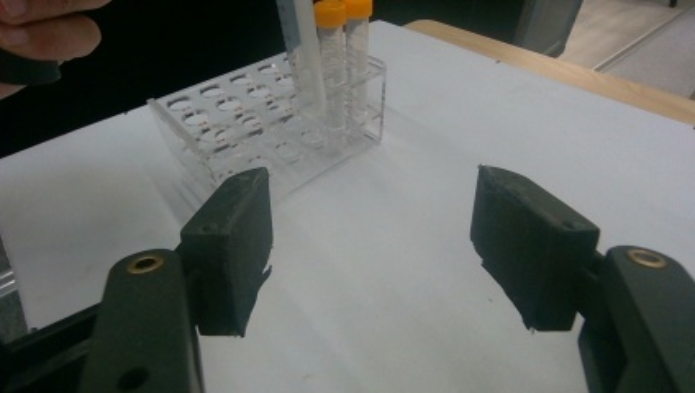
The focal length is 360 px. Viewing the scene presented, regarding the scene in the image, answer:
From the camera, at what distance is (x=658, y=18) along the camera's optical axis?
2.33 meters

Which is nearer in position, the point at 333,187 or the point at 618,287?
the point at 618,287

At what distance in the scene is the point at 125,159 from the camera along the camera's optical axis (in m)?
0.31

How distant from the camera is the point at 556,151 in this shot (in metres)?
0.30

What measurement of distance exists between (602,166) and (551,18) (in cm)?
158.4

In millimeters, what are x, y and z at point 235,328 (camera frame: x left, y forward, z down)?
(23, 75, 28)

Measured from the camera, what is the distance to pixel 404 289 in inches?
8.51

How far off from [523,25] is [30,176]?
1564 millimetres

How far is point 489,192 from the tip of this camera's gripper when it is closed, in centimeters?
3.5

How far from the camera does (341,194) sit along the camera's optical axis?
0.28 m

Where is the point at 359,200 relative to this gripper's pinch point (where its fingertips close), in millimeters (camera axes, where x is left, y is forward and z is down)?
(-1, 157, -3)

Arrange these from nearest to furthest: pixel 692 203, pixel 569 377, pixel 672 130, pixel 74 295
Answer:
pixel 569 377 → pixel 74 295 → pixel 692 203 → pixel 672 130

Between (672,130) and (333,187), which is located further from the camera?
(672,130)

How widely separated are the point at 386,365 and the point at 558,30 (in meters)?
1.93

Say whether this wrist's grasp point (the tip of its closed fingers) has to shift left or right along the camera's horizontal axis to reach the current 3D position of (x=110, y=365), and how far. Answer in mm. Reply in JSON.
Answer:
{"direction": "left", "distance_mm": 41}

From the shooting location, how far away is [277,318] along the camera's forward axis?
20.5 centimetres

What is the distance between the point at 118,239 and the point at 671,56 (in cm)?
268.1

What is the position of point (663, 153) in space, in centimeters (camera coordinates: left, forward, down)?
(-26.5, 29.7, -3.6)

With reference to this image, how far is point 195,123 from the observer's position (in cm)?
22.6

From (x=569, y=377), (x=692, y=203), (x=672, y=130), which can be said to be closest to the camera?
(x=569, y=377)

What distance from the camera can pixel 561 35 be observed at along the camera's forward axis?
1.69 meters

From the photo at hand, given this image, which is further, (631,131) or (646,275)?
(631,131)

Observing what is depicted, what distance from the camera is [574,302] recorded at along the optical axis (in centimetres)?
7.5

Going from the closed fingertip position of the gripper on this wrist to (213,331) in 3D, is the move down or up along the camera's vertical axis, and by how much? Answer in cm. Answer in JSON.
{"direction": "down", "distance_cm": 2.2}

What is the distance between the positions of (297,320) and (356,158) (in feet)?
0.49

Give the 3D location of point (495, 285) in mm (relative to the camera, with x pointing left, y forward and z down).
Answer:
(-90, 216, 54)

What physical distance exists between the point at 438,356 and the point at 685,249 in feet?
0.60
